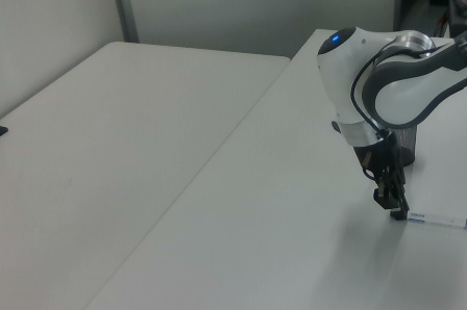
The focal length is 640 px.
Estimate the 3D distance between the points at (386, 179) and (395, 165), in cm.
4.7
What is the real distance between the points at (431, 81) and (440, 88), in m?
0.018
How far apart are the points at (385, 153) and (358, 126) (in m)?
0.072
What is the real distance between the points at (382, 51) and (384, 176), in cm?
22.1
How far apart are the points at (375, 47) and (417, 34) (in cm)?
6.7
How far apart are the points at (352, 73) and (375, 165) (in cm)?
17.4
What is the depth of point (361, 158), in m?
1.075
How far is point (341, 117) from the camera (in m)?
1.031
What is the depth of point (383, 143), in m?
1.051
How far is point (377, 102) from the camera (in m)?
0.894
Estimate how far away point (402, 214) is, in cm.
114.4
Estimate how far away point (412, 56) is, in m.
0.908
